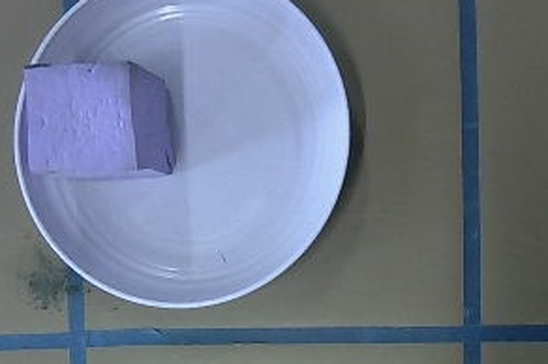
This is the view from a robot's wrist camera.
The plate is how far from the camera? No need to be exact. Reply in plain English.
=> The camera is 21 inches from the plate.
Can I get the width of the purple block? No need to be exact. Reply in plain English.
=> 3 inches wide.
